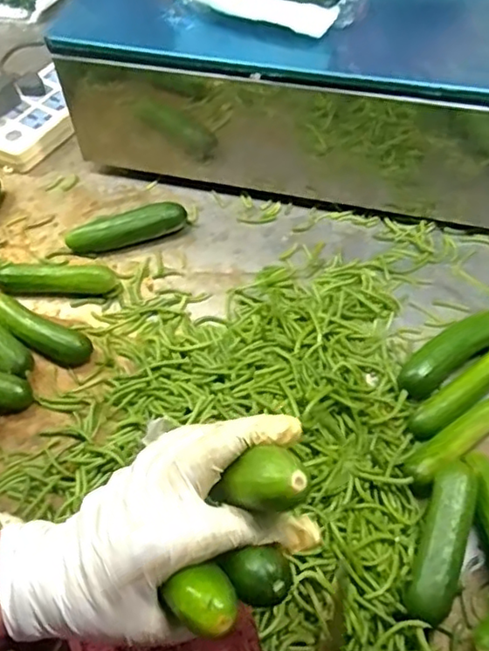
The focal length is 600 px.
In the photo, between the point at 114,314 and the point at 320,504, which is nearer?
the point at 320,504

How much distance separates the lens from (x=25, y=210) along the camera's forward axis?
0.697 metres

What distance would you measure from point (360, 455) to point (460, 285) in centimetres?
22.4

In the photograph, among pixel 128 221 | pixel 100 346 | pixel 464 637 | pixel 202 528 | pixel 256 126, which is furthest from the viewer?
pixel 256 126

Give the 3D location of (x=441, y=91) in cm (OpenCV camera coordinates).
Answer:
(17.0, -20.3, 54.4)

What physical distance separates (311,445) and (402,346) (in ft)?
0.493

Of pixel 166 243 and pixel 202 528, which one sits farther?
pixel 166 243

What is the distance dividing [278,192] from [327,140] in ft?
0.342

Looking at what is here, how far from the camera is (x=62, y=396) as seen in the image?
554 mm

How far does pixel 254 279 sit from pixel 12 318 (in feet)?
0.802

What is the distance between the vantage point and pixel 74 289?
611 millimetres

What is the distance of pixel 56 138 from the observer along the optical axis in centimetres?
74.9

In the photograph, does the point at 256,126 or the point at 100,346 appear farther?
the point at 256,126

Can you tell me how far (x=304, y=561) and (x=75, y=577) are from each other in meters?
0.203

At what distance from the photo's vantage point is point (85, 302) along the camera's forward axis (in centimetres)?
61.5

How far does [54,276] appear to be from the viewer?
1.994 feet

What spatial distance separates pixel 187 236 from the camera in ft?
2.197

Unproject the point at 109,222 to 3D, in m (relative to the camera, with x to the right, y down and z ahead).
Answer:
(-0.145, -0.111, 0.643)

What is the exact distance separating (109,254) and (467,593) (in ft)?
1.528

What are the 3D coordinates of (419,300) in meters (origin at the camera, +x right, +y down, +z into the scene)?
(0.173, -0.024, 0.614)

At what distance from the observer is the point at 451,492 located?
1.492ft

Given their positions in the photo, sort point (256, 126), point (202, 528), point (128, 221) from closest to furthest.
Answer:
point (202, 528) → point (128, 221) → point (256, 126)

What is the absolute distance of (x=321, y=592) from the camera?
0.431 meters
